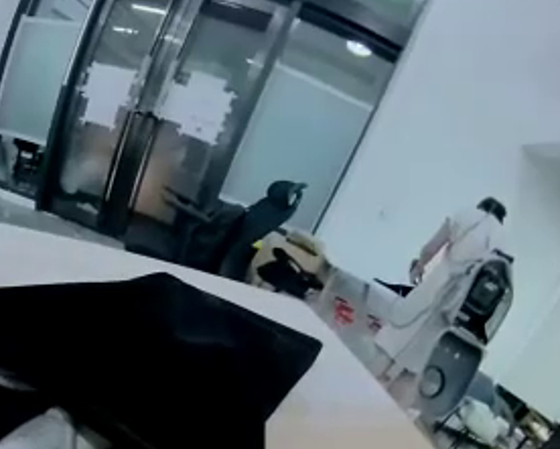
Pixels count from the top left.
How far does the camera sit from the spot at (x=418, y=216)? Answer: ~2.50 meters
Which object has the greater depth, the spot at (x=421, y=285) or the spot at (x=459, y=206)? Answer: The spot at (x=459, y=206)
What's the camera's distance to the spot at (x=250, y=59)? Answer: ~2.68 meters
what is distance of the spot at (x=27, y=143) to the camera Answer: ~2.58 meters
